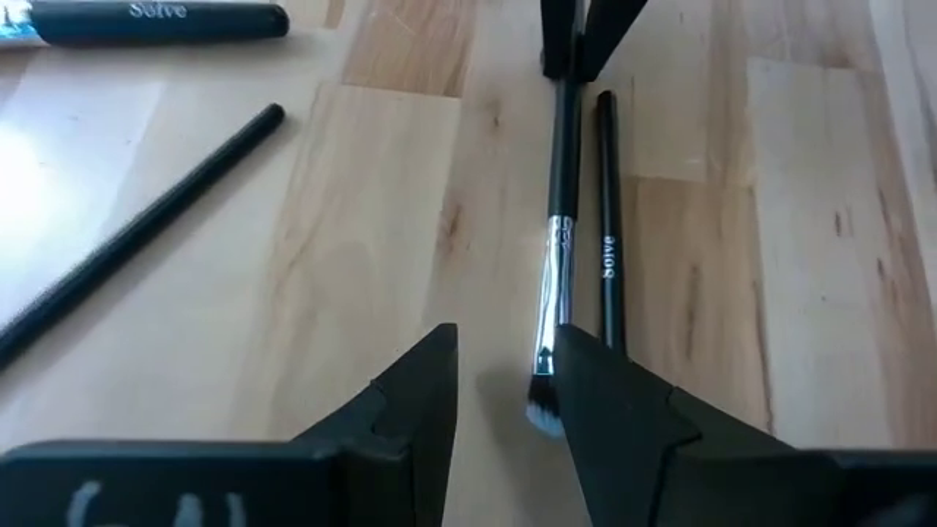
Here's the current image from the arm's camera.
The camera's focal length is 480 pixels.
20 mm forward along the gripper axis — would that still leave it short of the thin dark-handled makeup brush at pixel (50,308)?
1. No
2. Yes
1.
In the wrist-mounted camera's picture, how far above or below the tool's aim does the silver ferrule at pixel (554,314) appear?
up by 4 mm
How far in front of the end effector tip, along its axis, is the silver ferrule at pixel (554,314)?
10 mm
So is the thin dark-handled makeup brush at pixel (50,308) left of the fingers, or right of them?
1. left
2. right
1.
Q: lateral offset of the silver ferrule at pixel (554,314) from the end effector's fingertips.
right by 10 mm
